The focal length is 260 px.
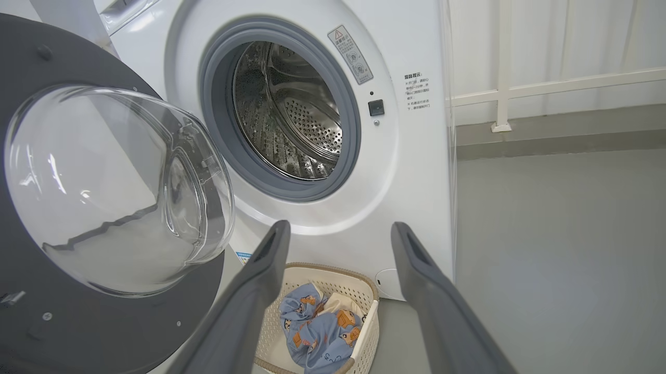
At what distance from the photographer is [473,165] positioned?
41.43 inches

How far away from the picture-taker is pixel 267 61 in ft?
2.287

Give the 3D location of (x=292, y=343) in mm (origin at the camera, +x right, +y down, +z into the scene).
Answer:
(-75, 304, 492)

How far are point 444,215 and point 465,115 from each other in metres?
0.880

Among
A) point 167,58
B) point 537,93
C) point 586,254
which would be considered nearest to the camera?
point 167,58

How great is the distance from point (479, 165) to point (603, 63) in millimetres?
517

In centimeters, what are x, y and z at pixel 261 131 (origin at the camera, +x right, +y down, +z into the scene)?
(-20.5, -16.7, 75.2)

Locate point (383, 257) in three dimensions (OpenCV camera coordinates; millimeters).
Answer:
(106, 144, 520)

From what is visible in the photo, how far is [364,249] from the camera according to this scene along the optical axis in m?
0.525

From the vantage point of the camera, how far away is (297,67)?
691 mm

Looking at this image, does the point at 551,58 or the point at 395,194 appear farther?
the point at 551,58

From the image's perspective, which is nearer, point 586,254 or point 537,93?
point 586,254

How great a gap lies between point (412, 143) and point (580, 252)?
1.847ft

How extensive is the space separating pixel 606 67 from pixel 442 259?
98.8 cm

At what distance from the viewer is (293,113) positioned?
2.589ft

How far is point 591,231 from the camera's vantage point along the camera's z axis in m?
0.618

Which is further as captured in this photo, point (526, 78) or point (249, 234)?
point (526, 78)

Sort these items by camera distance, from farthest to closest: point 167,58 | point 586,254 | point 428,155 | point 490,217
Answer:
point 490,217 > point 586,254 > point 167,58 > point 428,155

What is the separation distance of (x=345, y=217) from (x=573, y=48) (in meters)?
1.014

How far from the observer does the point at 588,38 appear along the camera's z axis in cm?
79.4

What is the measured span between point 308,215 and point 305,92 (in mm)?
386

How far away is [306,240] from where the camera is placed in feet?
1.895

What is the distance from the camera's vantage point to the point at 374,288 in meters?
0.481
